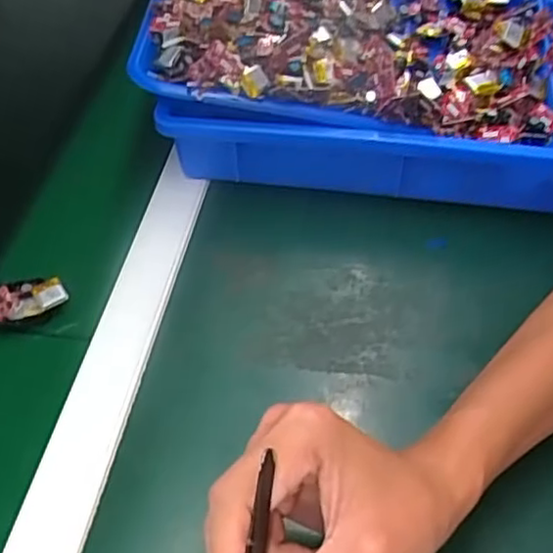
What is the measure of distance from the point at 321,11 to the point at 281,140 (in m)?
0.137

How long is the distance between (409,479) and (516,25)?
1.361 ft

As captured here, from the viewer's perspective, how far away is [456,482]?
318 millimetres

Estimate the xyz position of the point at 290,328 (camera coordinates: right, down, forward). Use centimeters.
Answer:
(0.9, 3.5, 46.5)

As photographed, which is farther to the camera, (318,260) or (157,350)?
(318,260)

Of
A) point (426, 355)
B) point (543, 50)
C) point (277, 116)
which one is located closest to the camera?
point (426, 355)

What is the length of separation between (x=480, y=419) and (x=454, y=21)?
388mm

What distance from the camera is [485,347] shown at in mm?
451

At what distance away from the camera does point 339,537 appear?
0.908 feet

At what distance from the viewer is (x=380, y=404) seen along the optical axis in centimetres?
42.4

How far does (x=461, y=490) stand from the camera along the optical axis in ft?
1.037

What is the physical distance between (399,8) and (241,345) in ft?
1.137

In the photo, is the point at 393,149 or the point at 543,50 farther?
the point at 543,50

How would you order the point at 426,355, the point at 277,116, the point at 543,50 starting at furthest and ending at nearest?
the point at 543,50, the point at 277,116, the point at 426,355

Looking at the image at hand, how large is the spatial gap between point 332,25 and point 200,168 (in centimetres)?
15.8

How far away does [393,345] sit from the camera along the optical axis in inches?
17.89

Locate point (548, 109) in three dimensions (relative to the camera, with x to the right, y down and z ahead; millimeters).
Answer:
(210, -129, 545)

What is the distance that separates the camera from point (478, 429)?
335 millimetres

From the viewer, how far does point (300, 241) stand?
52.5 cm

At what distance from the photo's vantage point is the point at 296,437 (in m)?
0.283

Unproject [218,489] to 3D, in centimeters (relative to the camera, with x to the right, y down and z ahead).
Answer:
(-2.3, 8.4, 27.2)

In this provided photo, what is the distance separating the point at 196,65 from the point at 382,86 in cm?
13.2

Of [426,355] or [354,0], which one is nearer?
[426,355]
